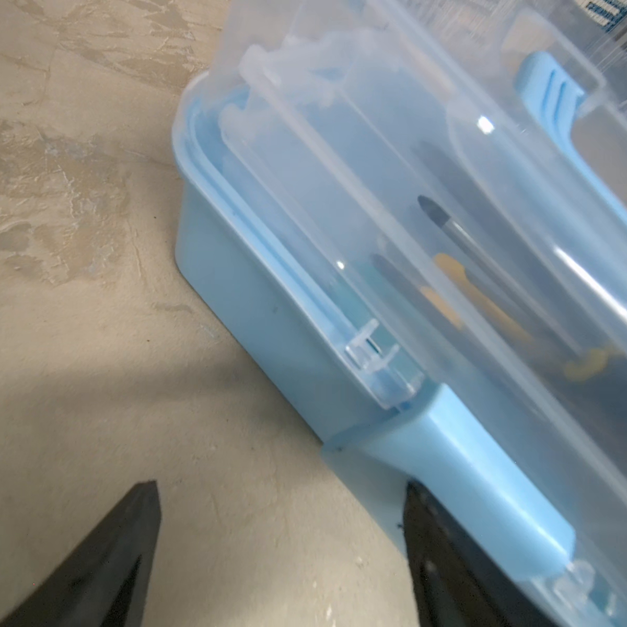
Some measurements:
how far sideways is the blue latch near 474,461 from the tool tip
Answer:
Right by 44 mm.
